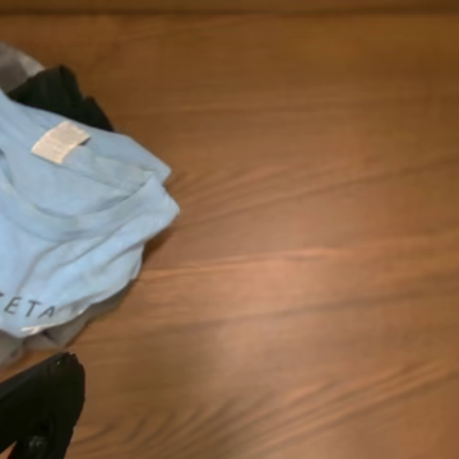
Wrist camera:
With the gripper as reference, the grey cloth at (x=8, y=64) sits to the left.
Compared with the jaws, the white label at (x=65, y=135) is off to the left.
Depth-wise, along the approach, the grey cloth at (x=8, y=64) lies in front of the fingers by 34.5 cm.
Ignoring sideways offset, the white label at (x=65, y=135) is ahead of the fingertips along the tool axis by 28.9 cm.
